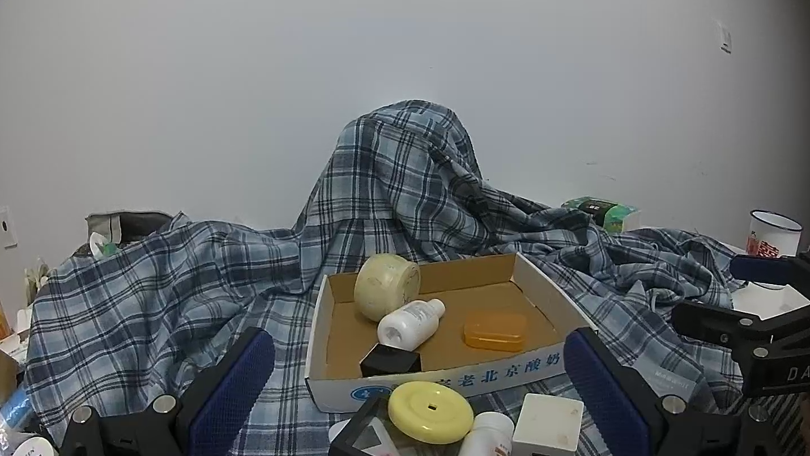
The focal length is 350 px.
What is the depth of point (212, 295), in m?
0.36
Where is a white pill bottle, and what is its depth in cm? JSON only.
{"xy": [483, 455], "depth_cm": 17.1}
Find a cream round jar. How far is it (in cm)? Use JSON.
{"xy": [387, 294], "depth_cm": 33.0}
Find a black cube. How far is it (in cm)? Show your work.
Position in the image: (389, 362)
Edges: (361, 360), (419, 356)
Span in the image = sqrt((419 - 361)^2 + (360 - 356)^2) = 58 px
Actual span ≈ 4.7 cm
Depth = focal length * actual span / span in the image = 350 * 4.7 / 58 = 28.4 cm
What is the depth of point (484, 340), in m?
0.31
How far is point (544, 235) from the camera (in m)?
0.47
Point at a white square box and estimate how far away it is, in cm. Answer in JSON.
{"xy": [548, 430], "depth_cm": 19.1}
